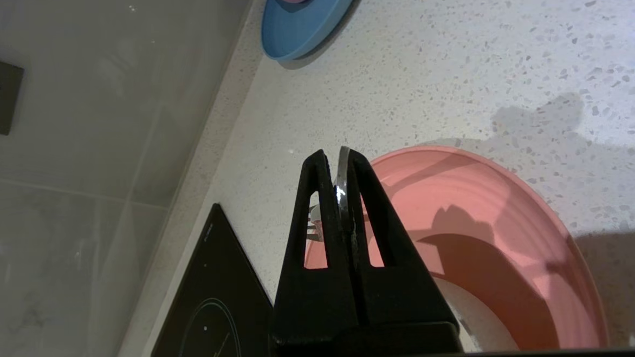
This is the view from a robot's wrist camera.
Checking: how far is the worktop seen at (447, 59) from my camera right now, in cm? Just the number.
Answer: 25.6
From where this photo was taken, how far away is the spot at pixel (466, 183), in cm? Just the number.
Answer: 20.7
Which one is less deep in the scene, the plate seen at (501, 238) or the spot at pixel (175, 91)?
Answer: plate seen at (501, 238)
